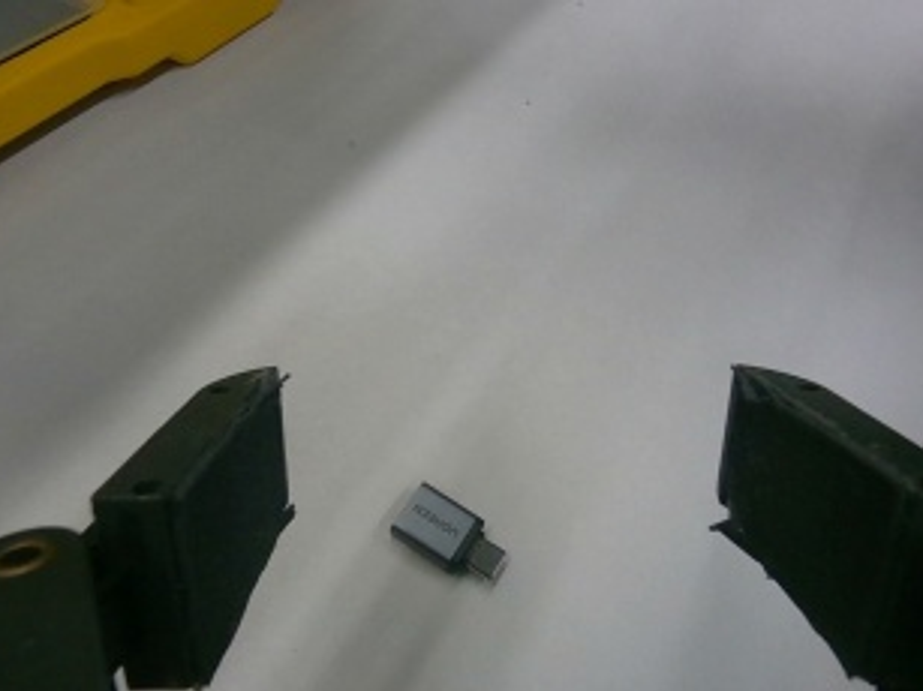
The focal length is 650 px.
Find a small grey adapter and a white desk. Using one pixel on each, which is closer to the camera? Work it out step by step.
Small grey adapter: pixel (449, 530), depth ≈ 15.1 cm
White desk: pixel (599, 226), depth ≈ 22.3 cm
Depths: 15.1 < 22.3
Closer to the camera: small grey adapter
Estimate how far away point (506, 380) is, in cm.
18.4
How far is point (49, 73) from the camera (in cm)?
20.1
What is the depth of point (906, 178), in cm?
26.0
